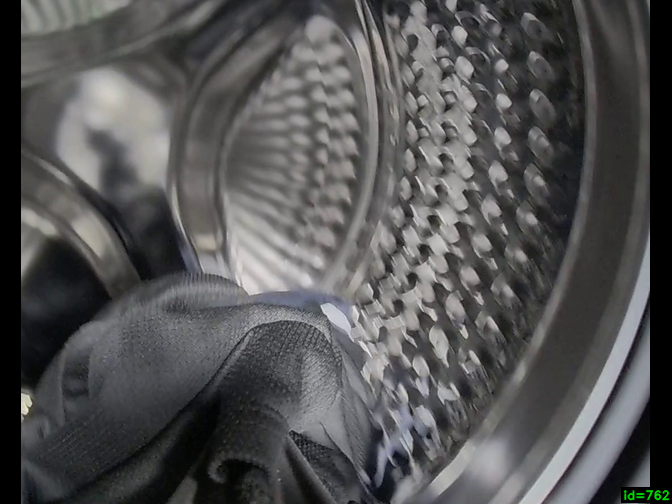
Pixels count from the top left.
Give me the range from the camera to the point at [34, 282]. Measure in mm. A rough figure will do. 130 mm from the camera.
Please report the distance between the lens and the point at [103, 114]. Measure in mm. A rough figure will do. Approximately 129 mm.
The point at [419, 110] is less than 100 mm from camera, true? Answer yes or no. no
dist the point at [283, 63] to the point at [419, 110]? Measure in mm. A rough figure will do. Roughly 126 mm.
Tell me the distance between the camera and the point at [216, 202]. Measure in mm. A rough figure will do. Approximately 190 mm.
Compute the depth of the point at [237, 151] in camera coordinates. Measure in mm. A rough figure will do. That's 194 mm.
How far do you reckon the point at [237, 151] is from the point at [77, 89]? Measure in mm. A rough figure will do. Roughly 112 mm.
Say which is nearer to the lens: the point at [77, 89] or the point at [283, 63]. The point at [77, 89] is closer.
